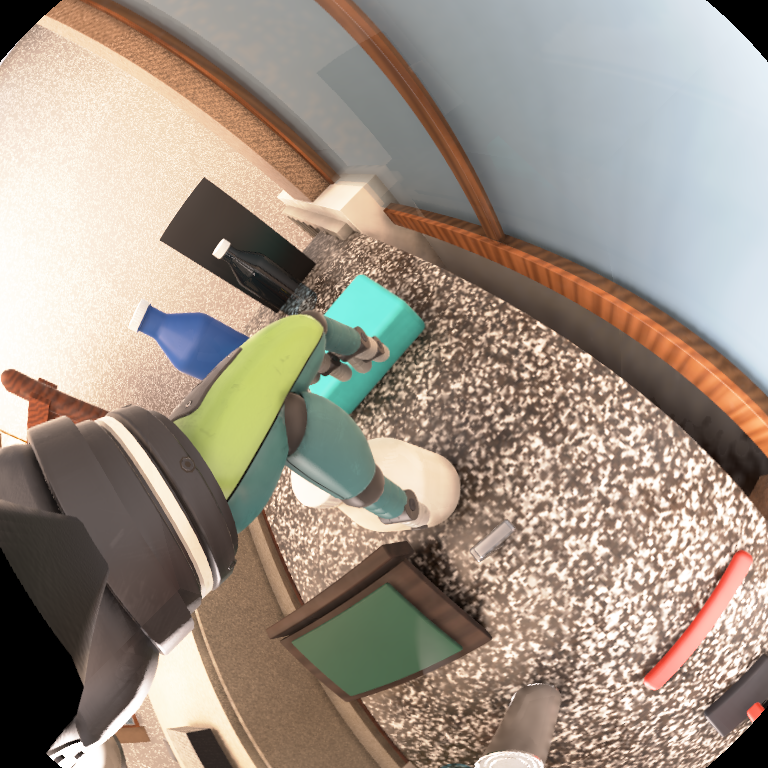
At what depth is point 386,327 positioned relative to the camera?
382 millimetres

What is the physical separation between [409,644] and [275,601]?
1183 millimetres

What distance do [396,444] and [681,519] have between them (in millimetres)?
298

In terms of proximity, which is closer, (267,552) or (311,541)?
(311,541)

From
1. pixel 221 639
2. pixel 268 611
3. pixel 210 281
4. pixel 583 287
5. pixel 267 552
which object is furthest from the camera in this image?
pixel 210 281

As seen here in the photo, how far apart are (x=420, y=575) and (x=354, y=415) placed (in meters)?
0.249

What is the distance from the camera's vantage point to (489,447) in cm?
31.5

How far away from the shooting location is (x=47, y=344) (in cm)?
100.4

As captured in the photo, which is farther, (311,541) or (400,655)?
(311,541)

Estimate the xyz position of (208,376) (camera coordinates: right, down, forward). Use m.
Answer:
(-0.062, -0.003, 0.095)

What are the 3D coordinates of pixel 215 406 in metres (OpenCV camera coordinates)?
(-0.048, 0.006, 0.078)

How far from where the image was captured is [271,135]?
52.3 cm

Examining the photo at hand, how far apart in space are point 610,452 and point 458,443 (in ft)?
0.565

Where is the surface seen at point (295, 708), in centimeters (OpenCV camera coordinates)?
(-32.8, 120.2, 61.4)

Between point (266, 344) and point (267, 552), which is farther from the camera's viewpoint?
point (267, 552)

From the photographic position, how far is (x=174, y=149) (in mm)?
944

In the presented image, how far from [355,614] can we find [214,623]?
1012 mm

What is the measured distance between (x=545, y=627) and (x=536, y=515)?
0.410 ft

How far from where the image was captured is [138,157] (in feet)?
2.793

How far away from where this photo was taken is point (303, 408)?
0.099m

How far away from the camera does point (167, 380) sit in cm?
167.9

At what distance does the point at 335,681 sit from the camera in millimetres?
263

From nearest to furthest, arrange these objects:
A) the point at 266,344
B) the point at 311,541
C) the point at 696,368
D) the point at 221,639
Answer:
the point at 266,344 < the point at 696,368 < the point at 311,541 < the point at 221,639
